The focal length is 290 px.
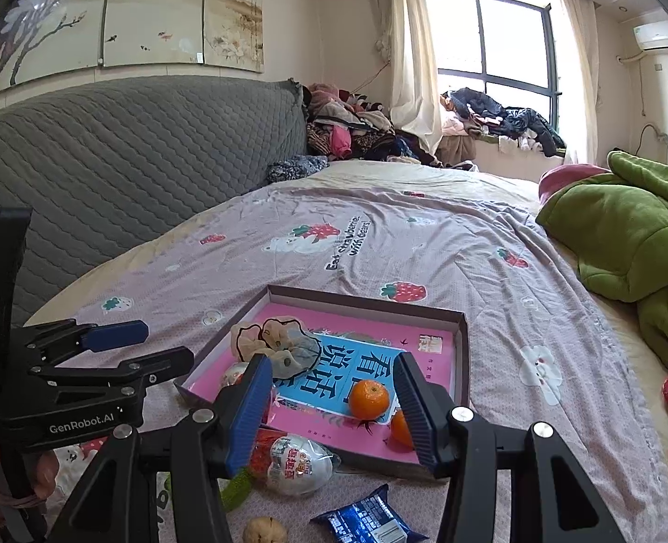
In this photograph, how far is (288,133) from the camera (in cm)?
152.1

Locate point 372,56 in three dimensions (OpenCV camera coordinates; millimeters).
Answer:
(354, -2033, 2117)

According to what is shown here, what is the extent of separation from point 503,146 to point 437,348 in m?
2.688

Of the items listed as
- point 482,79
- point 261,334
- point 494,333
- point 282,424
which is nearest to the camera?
point 282,424

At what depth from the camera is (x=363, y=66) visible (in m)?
2.193

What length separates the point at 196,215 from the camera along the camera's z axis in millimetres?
915

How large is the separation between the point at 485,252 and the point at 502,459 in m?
0.566

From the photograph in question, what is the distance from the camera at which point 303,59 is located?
1976 mm

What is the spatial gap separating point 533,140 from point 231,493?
3.056 meters

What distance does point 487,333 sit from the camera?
35.6 centimetres

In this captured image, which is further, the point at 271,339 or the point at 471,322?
the point at 471,322

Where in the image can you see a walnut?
(265, 535)

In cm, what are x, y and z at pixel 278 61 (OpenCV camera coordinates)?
(-40.5, -156.4, 167.4)

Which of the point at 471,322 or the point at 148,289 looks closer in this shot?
the point at 471,322

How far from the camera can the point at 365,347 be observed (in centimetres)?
35.2

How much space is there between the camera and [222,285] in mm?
496

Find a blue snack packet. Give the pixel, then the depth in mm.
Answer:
(368, 524), 146 mm

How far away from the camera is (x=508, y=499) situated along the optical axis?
15.3 centimetres

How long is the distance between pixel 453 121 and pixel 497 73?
3.850 feet

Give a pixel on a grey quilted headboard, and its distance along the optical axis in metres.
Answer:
(128, 146), 0.662 metres
